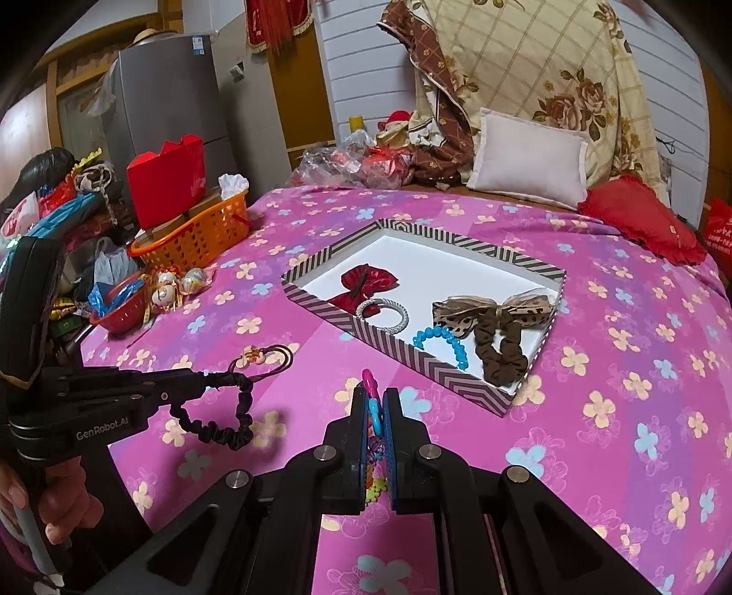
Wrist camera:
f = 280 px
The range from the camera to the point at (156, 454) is 22 centimetres.
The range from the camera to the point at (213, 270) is 49 centimetres.
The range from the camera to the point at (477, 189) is 79 centimetres.
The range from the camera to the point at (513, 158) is 71 centimetres.
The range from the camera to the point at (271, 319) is 37 centimetres.
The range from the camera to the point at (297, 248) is 53 centimetres.
